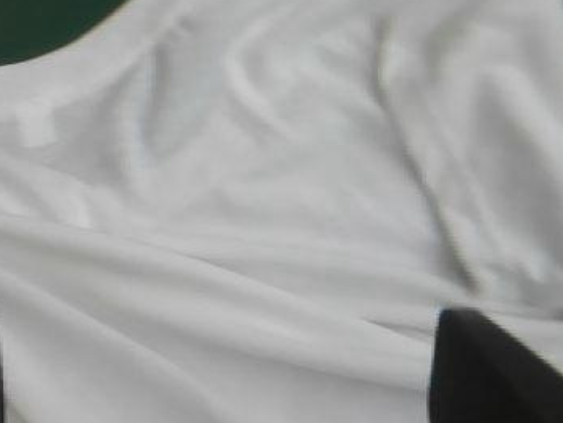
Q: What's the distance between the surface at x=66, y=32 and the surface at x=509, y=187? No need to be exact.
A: 21 cm
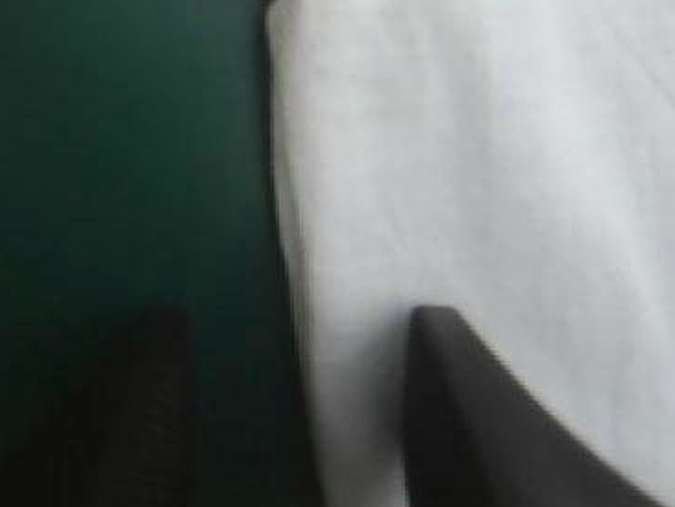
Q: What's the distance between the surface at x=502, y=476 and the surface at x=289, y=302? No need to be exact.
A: 5 cm
